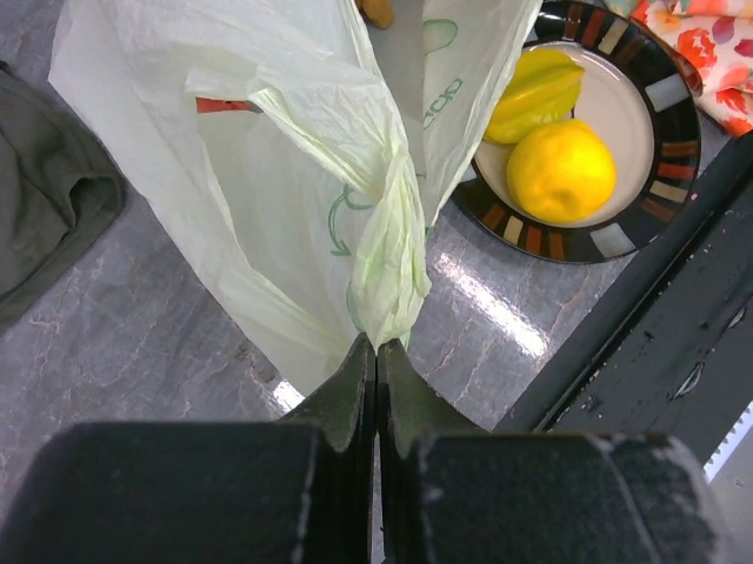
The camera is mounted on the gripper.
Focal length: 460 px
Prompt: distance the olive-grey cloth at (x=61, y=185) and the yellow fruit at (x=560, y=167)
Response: Best guess: 0.359 metres.

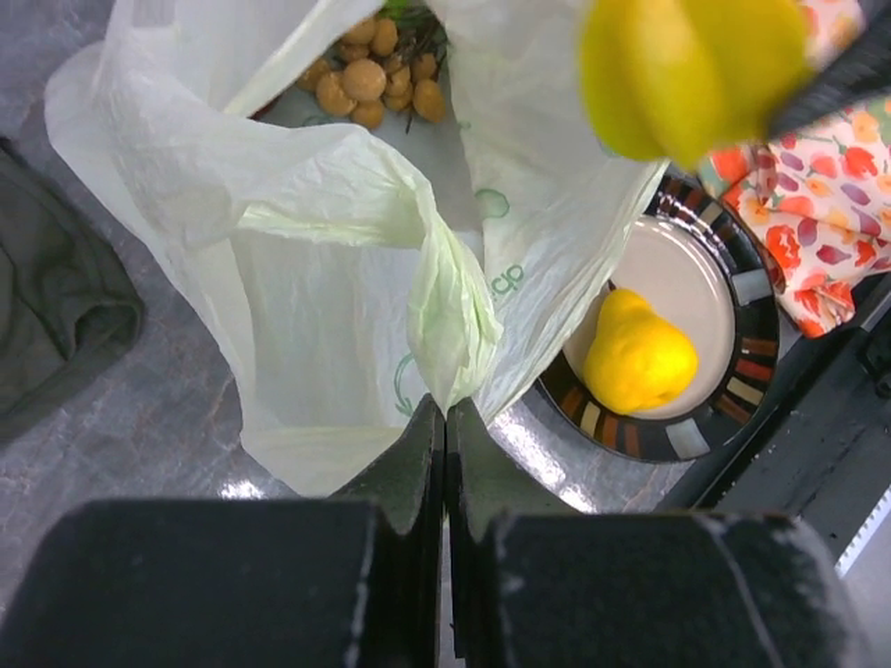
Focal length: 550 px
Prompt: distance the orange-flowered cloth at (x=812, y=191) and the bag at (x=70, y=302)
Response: Best guess: 0.543 metres.

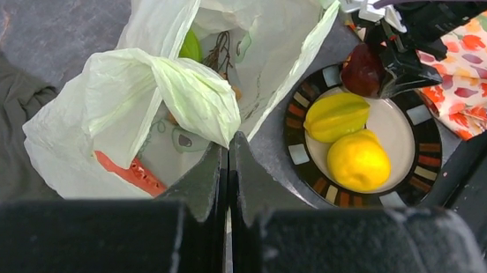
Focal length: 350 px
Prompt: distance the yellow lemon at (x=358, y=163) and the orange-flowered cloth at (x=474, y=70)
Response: Best guess: 0.260 metres.

